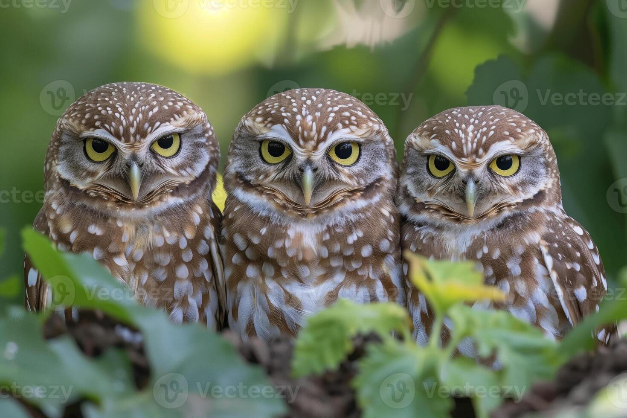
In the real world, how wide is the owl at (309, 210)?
7.4 cm
